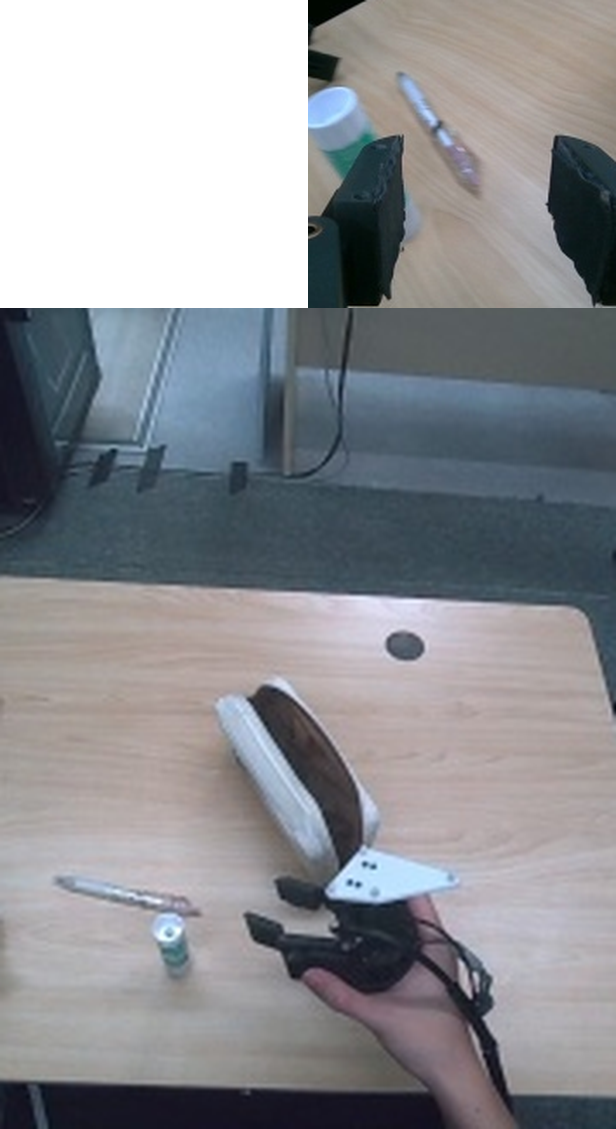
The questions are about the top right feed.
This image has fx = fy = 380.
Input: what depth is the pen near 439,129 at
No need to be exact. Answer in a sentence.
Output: The camera is separated from the pen near 439,129 by 26 cm.
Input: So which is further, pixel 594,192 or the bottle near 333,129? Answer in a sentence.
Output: Of pixel 594,192 and the bottle near 333,129, the one sitting further away is the bottle near 333,129.
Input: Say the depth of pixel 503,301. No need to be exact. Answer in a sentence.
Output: The camera is separated from pixel 503,301 by 18 cm.
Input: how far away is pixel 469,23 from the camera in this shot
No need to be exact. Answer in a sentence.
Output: The range from the camera to pixel 469,23 is 36 cm.
